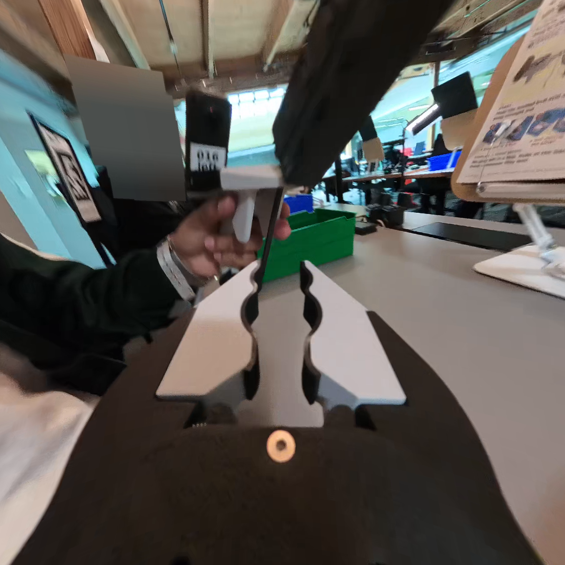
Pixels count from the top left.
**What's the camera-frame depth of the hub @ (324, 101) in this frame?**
about 10.6cm

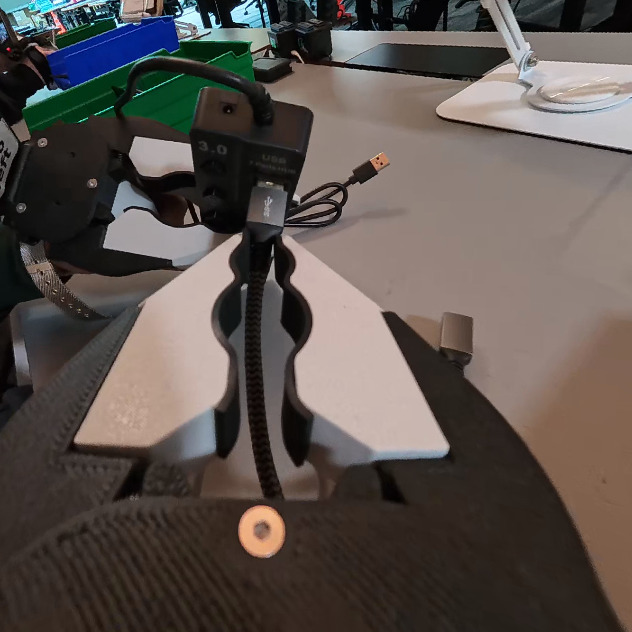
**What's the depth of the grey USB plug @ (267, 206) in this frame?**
about 14.4cm

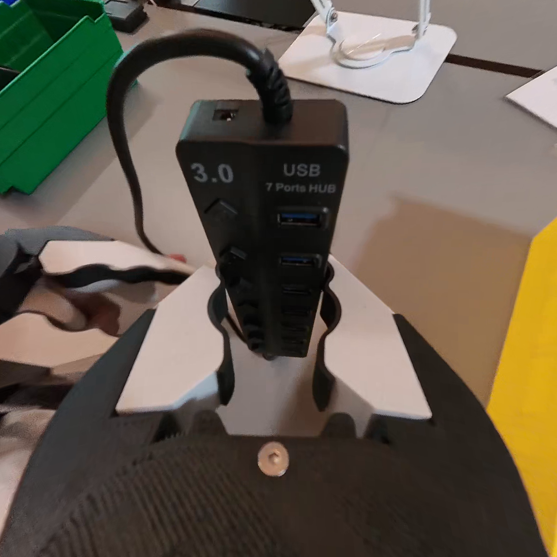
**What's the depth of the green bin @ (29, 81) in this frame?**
about 32.5cm

